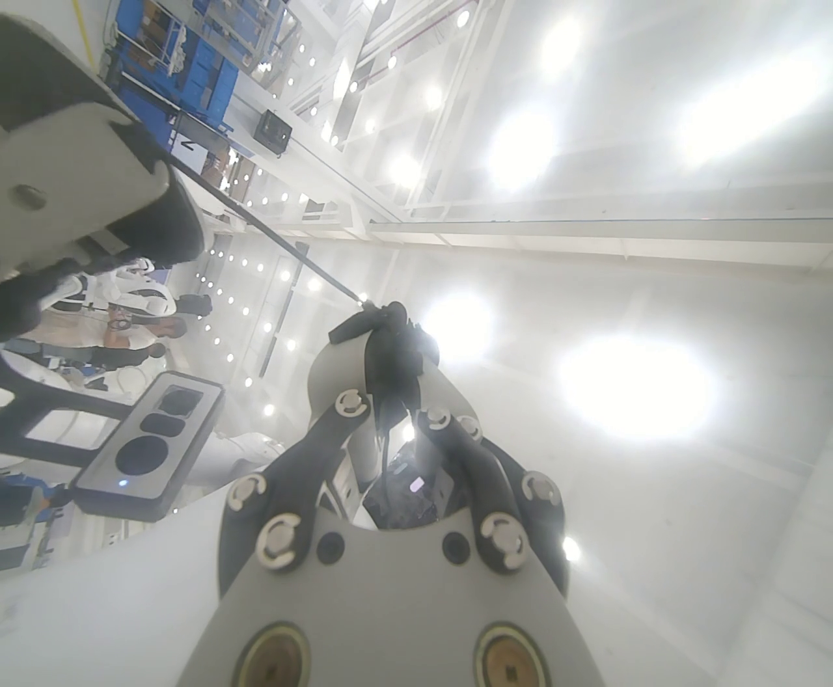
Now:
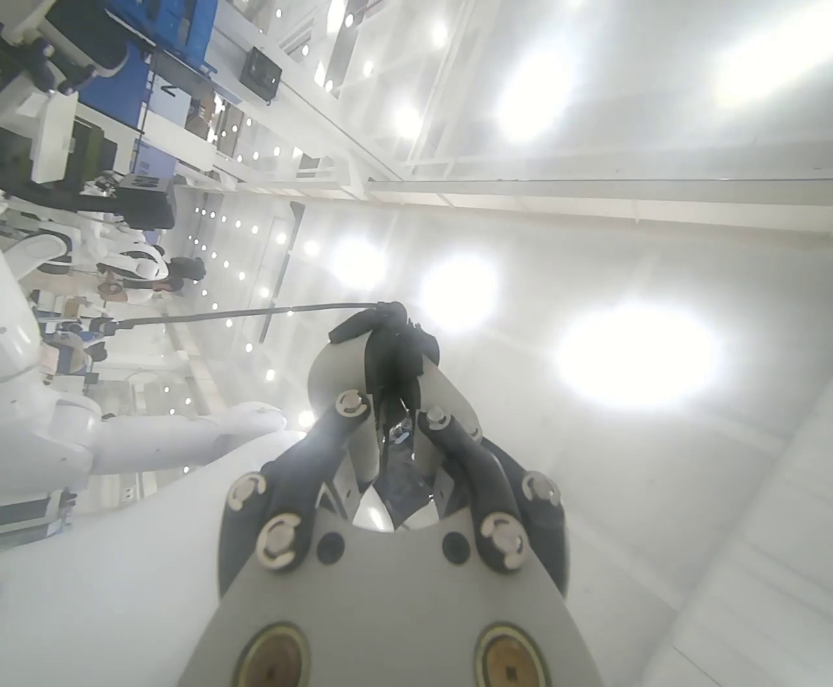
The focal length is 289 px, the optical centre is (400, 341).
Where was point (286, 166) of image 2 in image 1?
[293, 210]
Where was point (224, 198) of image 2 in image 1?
[232, 239]
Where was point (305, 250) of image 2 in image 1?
[308, 287]
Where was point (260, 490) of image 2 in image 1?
on the gripper
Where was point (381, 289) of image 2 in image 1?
hidden
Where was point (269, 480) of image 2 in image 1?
on the gripper
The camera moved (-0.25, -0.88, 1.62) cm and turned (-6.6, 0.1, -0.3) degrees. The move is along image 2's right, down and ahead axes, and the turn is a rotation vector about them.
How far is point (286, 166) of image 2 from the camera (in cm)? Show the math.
In image 1: (293, 210)
Lens distortion: small
Without the rotation = (293, 210) rotated by (6.6, -0.1, 0.3) degrees = (287, 167)
Shift in x = 287 − 286 = 1 px, too small to triangulate
Depth ≈ 525.8 cm
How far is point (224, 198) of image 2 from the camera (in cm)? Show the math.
In image 1: (232, 239)
Lens distortion: small
Without the rotation = (232, 239) rotated by (6.6, -0.1, 0.3) degrees = (224, 199)
Shift in y = 199 − 198 = 1 px, too small to triangulate
Depth ≈ 675.6 cm
